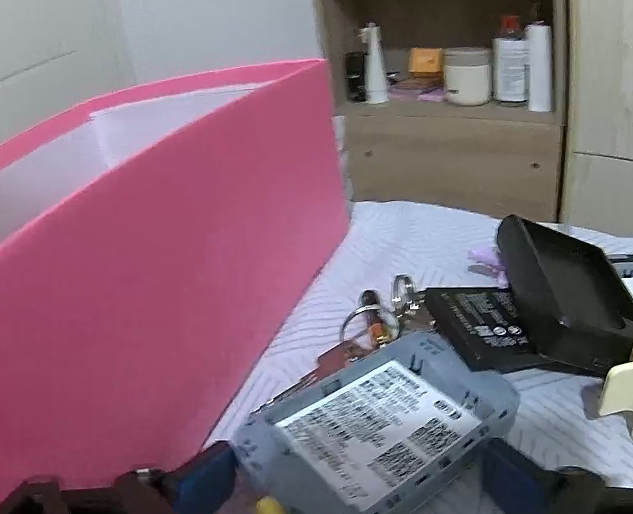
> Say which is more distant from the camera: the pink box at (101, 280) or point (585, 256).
point (585, 256)
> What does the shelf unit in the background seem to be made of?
Light wood
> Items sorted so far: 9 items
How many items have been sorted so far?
So far, 9 items have been sorted.
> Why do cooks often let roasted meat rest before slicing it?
Resting helps the meat keep its juices when it is cut.
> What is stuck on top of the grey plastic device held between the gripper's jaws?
Label
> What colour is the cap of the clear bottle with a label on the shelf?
Red-orange
